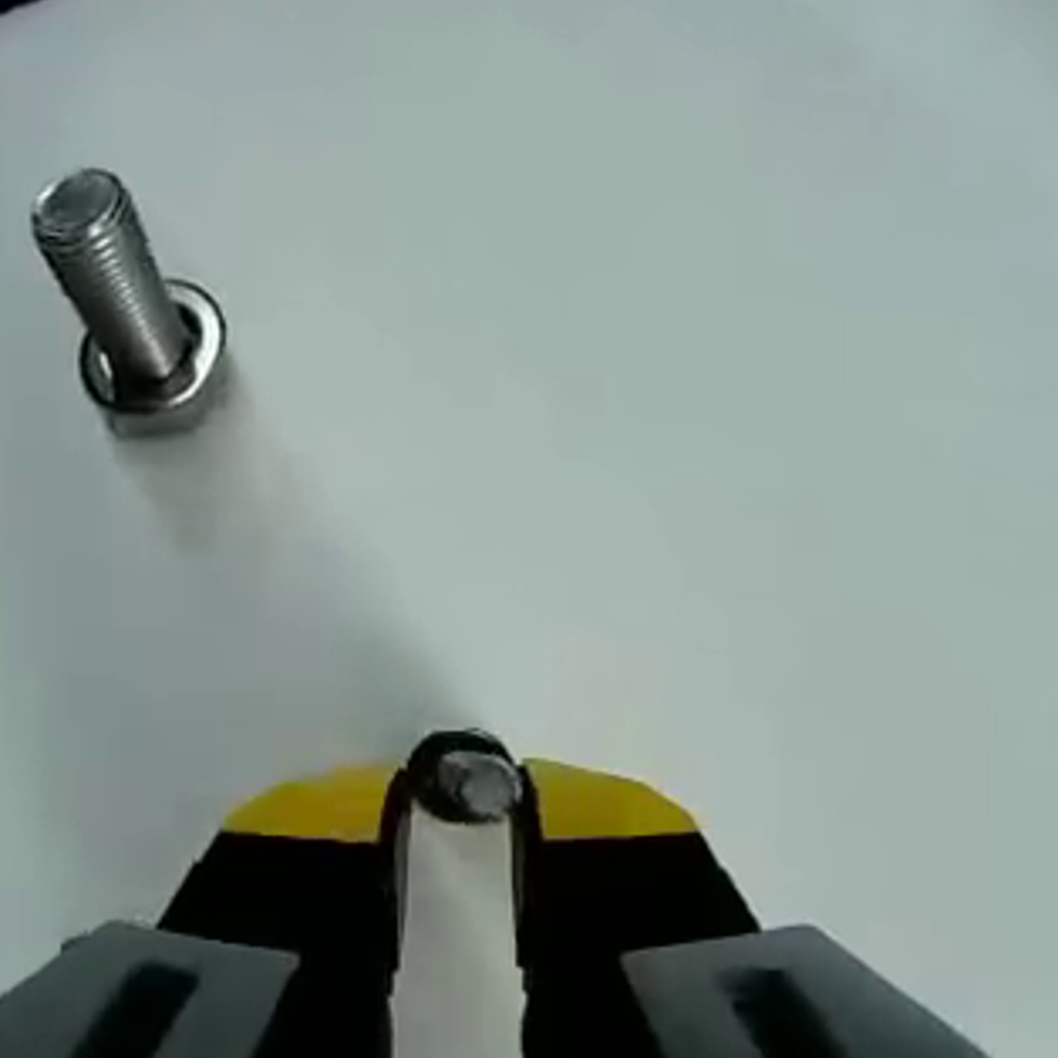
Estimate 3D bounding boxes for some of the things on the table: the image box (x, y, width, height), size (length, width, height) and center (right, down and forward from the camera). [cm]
silver metal bolt: [34, 168, 192, 267], [3.4, 2.7, 6.7], [-7.8, -4.0, 12.4] cm

